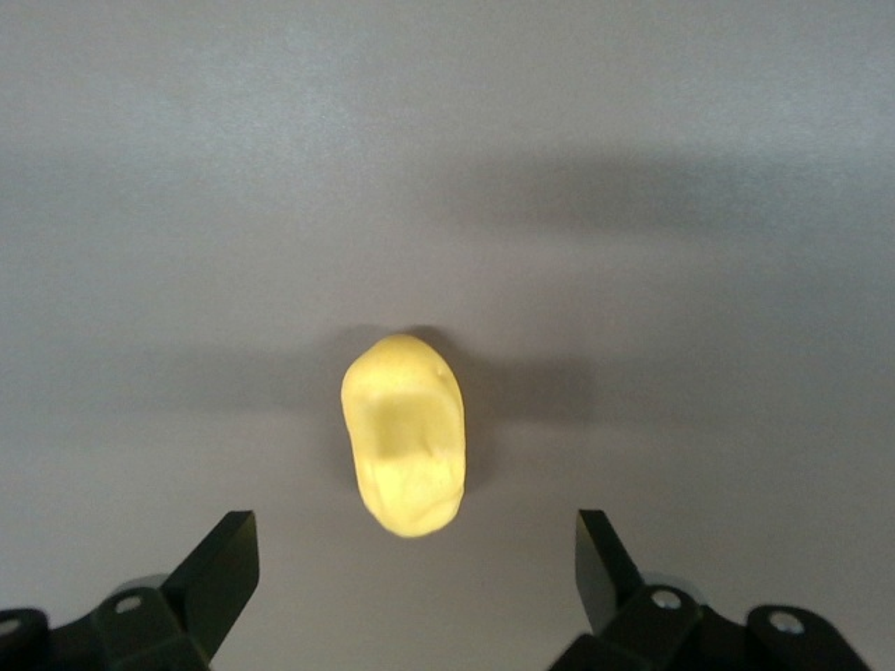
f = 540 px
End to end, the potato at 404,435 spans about 8.8 centimetres.
